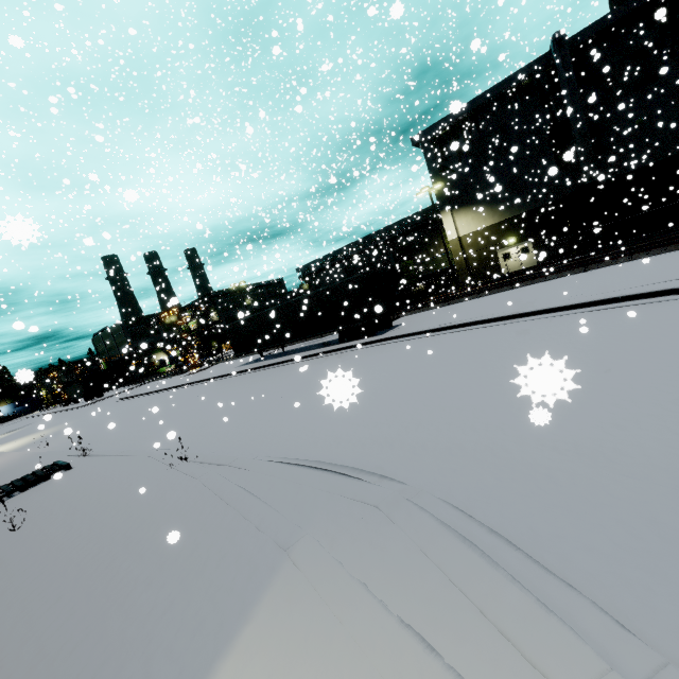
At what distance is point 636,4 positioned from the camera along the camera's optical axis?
75.0ft

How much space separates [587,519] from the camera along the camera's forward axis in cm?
326

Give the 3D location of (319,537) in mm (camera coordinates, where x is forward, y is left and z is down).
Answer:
(3854, 223, 2246)

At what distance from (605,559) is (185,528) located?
511cm

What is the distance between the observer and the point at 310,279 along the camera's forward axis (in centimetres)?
6106

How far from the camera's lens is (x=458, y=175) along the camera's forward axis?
3303 cm

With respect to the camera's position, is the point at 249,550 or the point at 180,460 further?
the point at 180,460

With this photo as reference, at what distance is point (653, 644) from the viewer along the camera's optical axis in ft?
7.20

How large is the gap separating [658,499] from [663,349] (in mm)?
4502

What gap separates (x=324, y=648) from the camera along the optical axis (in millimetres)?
2580

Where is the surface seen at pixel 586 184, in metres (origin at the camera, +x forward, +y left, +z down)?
(26.30, -19.11, -12.04)

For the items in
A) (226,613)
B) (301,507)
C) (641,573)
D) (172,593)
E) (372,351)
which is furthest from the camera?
(372,351)

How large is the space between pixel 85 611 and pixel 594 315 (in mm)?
12665

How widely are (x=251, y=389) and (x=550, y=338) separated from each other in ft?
42.6

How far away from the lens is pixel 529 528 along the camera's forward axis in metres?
3.37

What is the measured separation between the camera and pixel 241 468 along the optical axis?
6633 mm

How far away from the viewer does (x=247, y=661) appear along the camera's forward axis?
2678 mm

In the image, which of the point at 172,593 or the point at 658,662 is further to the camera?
the point at 172,593

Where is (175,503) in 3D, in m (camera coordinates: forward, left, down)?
(6.05, 2.92, 2.92)

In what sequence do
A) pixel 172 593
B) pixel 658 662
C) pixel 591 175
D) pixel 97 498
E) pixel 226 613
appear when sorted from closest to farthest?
pixel 658 662, pixel 226 613, pixel 172 593, pixel 97 498, pixel 591 175

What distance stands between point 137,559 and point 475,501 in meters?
4.57

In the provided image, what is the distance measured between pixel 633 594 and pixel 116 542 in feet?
21.3

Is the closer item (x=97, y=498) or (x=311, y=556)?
(x=311, y=556)
